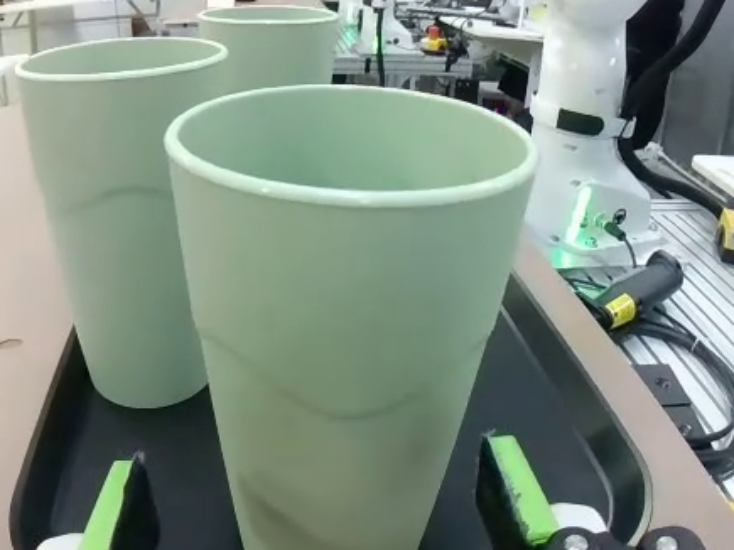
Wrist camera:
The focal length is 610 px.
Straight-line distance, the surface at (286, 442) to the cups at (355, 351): 3.6 centimeters.
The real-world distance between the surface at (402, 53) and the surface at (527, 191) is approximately 207.7 centimeters.
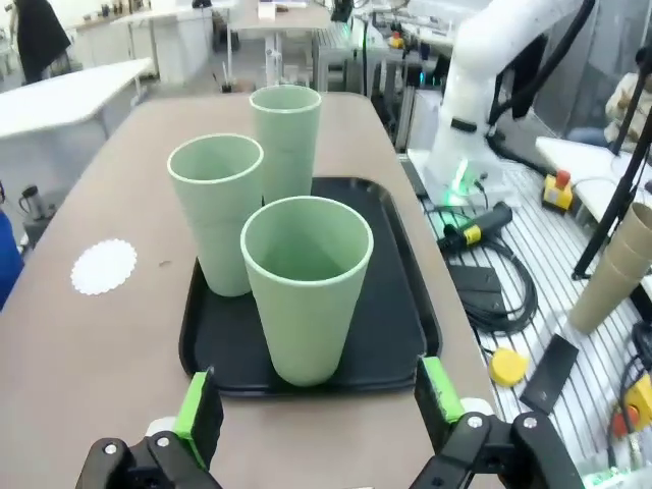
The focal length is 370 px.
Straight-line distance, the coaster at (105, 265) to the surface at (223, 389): 24.3 centimeters.
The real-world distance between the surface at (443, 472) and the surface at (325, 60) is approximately 221.4 centimeters.
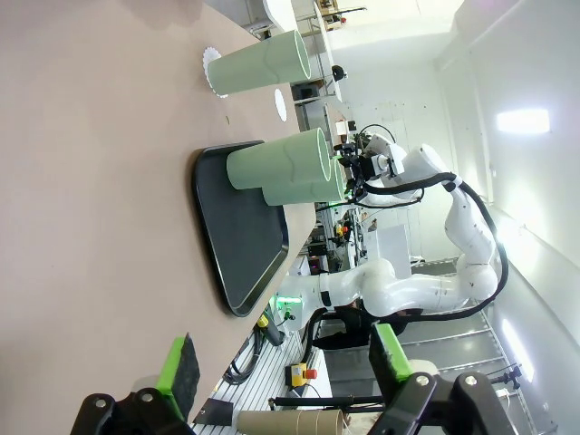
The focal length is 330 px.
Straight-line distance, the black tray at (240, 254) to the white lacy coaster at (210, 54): 35.1 centimeters.
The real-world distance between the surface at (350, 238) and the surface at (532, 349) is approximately 238.0 centimeters.
